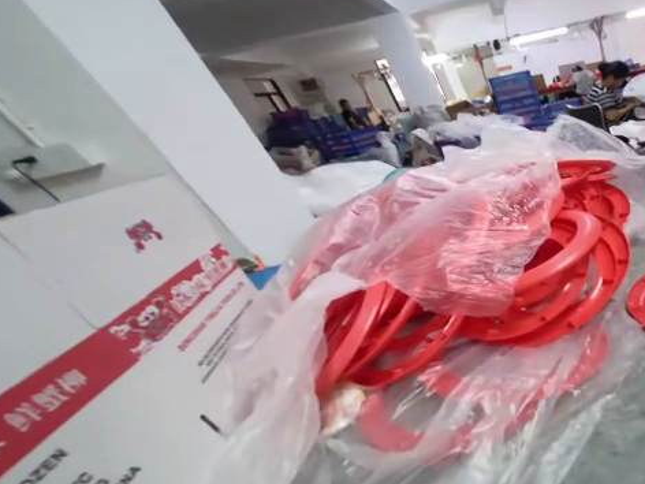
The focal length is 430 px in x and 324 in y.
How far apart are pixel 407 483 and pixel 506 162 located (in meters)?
0.732

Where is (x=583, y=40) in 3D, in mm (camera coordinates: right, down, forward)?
(3165, -3578, 4991)

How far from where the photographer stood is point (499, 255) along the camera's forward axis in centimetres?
60.1

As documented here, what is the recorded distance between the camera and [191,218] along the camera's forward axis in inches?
31.21

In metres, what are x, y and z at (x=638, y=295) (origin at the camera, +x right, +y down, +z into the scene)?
(0.506, 0.121, 0.602)

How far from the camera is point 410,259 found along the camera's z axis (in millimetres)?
672

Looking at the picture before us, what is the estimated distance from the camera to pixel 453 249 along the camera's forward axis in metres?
0.637

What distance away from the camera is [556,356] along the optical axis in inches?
20.14

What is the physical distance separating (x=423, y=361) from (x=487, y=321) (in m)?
0.136

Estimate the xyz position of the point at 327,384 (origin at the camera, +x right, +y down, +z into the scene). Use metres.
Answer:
(0.005, 0.253, 0.631)

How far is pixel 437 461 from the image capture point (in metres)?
0.467

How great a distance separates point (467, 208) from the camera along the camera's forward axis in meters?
0.698

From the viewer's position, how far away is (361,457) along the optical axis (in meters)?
0.585

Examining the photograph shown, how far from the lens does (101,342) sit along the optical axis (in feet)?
1.895
